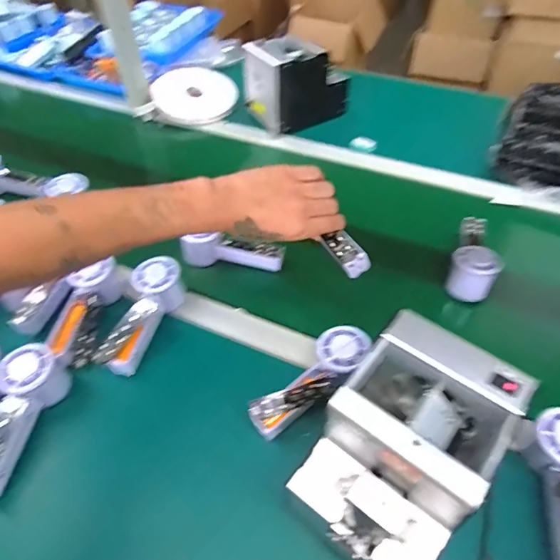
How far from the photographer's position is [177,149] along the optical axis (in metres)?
1.022

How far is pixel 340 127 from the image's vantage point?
1145mm

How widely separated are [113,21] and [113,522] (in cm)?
99.2

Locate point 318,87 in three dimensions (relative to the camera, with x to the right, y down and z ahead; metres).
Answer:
(0.079, -0.391, 0.877)

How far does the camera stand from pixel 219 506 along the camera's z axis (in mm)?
545

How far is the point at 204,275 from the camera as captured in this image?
25.82 inches

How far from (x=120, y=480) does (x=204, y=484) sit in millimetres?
104

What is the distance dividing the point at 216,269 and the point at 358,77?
72.7 centimetres

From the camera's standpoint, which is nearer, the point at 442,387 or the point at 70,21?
the point at 442,387

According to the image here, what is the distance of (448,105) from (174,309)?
892 millimetres

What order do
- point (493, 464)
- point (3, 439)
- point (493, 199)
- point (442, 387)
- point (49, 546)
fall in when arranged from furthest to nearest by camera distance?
point (493, 199) > point (49, 546) > point (3, 439) > point (442, 387) > point (493, 464)

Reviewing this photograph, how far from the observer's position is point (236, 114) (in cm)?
97.3

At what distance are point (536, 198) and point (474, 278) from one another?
11.20 inches

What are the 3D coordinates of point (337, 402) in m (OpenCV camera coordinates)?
(0.046, 0.098, 0.345)

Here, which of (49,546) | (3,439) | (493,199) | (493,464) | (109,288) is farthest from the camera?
(493,199)

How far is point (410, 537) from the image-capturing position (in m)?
0.338

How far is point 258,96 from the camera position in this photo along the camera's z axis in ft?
3.013

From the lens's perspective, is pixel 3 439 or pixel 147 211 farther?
pixel 3 439

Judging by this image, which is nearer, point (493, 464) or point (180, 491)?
point (493, 464)

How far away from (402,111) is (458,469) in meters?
1.004

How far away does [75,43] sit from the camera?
1.145 m

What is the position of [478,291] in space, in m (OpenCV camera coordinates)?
(0.267, 0.016, 0.583)

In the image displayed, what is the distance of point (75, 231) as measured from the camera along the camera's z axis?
0.351 metres
